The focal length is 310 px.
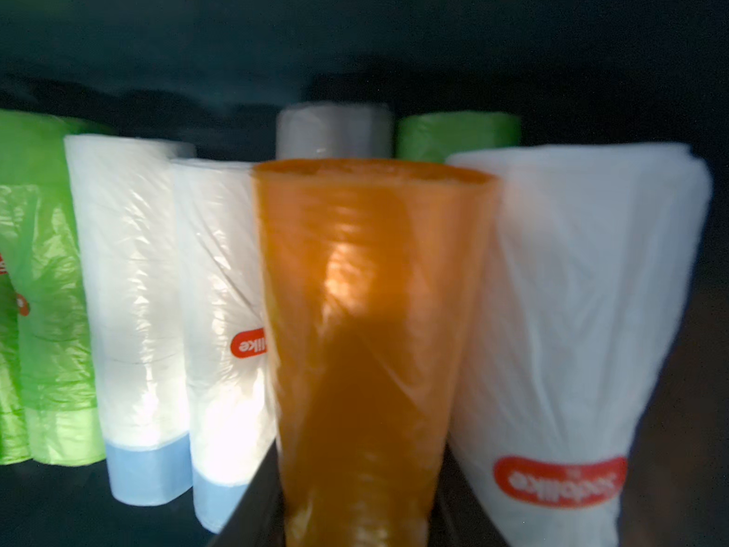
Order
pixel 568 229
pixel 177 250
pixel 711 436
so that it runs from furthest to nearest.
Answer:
pixel 177 250 → pixel 711 436 → pixel 568 229

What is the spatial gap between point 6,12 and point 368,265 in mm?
122

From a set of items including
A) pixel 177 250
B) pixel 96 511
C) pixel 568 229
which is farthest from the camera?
pixel 96 511

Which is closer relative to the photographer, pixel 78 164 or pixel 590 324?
pixel 590 324

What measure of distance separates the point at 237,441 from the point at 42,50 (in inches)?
5.85

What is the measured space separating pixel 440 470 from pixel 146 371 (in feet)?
0.38

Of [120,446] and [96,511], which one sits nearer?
[120,446]

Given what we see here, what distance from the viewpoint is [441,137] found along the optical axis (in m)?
0.10

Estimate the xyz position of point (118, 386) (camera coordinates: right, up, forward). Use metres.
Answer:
(-0.101, -0.043, 0.123)

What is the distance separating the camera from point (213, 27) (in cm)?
8.2

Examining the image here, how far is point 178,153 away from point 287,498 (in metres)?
0.11

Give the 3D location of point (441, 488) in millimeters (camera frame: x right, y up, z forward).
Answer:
(16, -43, 71)

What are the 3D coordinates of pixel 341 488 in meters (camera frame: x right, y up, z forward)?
(-0.005, -0.039, 0.063)

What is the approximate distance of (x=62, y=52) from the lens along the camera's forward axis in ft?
0.32

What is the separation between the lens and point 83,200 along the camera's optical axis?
0.11 m

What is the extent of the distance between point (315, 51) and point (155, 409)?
0.14 metres

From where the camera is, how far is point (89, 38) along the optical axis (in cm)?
8.8

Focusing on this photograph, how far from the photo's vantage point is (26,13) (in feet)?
0.25

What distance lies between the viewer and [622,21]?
0.235 ft

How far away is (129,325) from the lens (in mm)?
117

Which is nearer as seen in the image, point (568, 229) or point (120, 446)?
point (568, 229)

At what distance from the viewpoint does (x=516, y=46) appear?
0.09 m
